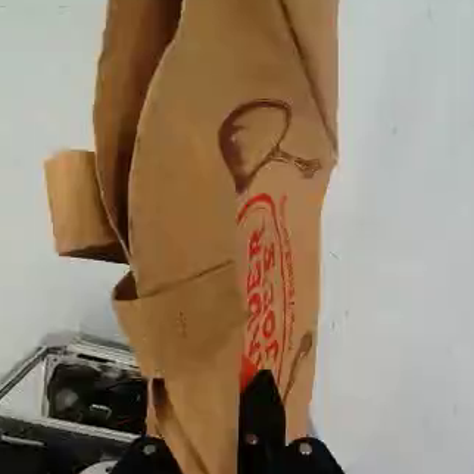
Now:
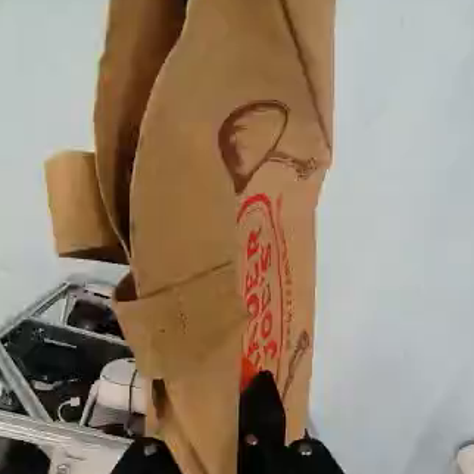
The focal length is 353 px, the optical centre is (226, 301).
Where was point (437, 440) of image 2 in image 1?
out of view
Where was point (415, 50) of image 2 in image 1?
[448, 44]
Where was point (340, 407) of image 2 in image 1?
[378, 465]
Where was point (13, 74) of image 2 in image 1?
out of view
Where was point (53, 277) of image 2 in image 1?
[33, 333]
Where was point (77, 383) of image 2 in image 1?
out of view
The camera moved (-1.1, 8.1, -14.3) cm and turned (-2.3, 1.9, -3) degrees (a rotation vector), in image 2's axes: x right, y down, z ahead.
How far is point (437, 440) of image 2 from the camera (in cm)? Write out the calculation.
Match in image 1: out of view, so can't triangulate
Estimated depth ≈ 113.8 cm
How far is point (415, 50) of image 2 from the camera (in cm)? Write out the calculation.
Match in image 1: (448, 44)
Lens distortion: too large to triangulate
Estimated depth ≈ 77.1 cm
